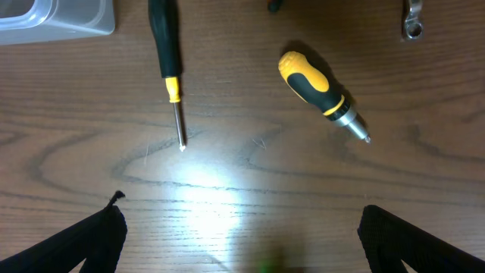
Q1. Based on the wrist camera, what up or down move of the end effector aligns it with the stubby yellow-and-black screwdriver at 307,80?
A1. Up 27 millimeters

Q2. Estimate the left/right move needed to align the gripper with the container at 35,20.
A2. Left 123 millimeters

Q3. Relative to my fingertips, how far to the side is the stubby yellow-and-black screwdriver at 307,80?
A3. Right 56 millimeters

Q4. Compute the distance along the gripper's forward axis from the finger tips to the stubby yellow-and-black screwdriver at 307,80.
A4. 139 millimeters

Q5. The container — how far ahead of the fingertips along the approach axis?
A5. 89 millimeters

